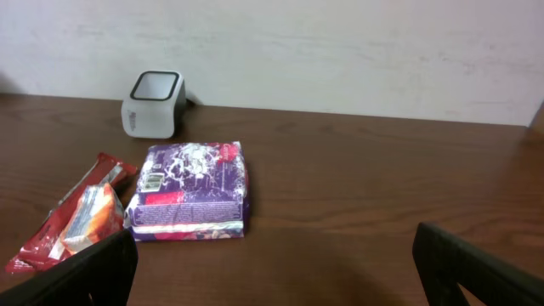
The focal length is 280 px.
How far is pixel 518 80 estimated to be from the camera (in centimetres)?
55.0

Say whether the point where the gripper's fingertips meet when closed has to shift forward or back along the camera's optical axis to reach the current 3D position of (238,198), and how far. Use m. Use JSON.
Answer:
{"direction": "forward", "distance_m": 0.183}

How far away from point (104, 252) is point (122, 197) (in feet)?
1.01

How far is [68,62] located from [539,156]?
3.065 ft

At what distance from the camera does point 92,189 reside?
0.911 ft

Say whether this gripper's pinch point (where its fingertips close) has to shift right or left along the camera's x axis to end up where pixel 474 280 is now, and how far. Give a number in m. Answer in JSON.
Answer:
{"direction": "right", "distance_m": 0.052}

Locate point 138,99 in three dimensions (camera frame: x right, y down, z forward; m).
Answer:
(-0.219, -0.089, 0.461)

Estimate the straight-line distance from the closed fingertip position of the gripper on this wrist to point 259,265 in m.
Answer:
0.20

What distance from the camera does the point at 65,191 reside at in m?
0.35

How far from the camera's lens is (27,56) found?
0.58 meters

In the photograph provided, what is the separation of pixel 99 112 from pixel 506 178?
738 millimetres

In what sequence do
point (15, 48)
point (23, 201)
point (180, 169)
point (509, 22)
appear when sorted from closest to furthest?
point (180, 169) < point (23, 201) < point (509, 22) < point (15, 48)

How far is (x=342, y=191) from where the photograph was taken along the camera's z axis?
37.8 centimetres

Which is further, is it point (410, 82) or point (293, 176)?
point (410, 82)

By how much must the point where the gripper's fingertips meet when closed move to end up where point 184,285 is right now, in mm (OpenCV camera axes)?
(-78, 88, 157)

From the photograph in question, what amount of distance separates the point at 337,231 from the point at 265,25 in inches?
15.85

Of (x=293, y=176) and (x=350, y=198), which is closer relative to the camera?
(x=350, y=198)

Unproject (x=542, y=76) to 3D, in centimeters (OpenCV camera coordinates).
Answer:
(54.3, -14.9, 54.5)

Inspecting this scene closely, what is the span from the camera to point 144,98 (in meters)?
0.47

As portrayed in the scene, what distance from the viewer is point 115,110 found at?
0.57m

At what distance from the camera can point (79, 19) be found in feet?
1.76

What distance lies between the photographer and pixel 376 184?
0.40m

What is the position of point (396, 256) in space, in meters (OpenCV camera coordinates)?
(0.134, 0.111, 0.290)

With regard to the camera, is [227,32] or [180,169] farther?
[227,32]

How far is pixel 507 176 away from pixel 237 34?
1.711 ft

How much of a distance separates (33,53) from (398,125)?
2.556ft

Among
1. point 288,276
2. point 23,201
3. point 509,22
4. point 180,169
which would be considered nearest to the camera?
point 288,276
